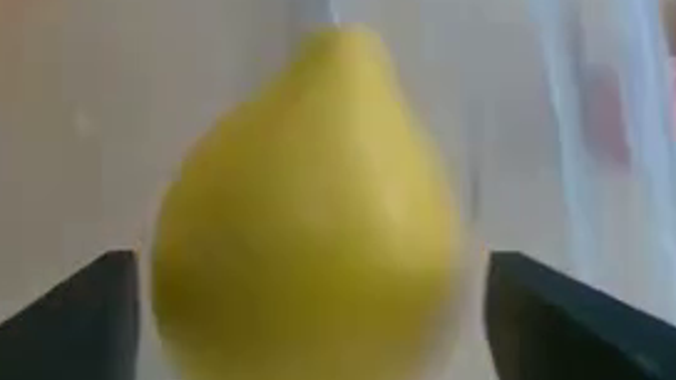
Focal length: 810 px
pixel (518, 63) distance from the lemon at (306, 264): 0.111 m
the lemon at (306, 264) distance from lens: 0.106 m
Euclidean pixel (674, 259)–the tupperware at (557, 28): 0.069 m
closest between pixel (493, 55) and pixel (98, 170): pixel (98, 170)
